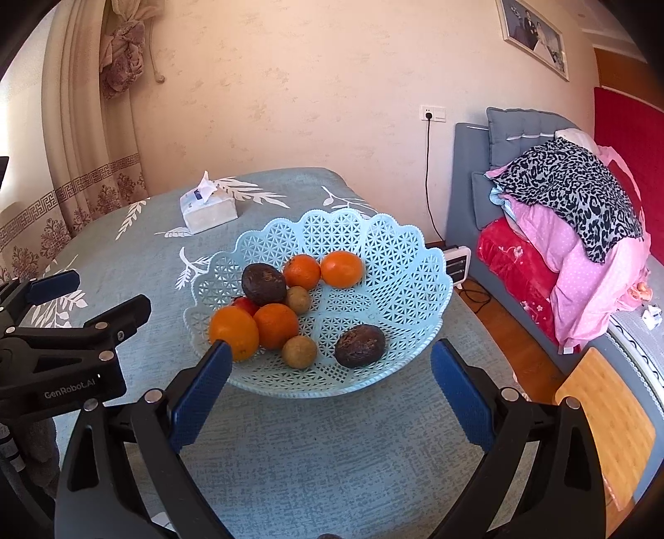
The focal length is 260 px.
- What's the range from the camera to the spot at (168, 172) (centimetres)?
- The spot at (168, 172) is at a depth of 100 centimetres.
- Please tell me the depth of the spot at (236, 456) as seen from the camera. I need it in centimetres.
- In camera coordinates, the spot at (236, 456) has a depth of 13 centimetres.
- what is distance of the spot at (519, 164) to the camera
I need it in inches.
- From the lens, the spot at (519, 164) is about 40 inches away.
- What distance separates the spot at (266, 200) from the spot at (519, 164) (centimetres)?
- Measured in 3D, the distance from the spot at (266, 200) to the spot at (519, 164) is 137 centimetres.
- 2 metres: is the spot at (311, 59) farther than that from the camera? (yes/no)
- No
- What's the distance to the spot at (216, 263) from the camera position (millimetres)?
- The distance from the camera to the spot at (216, 263) is 238 millimetres.
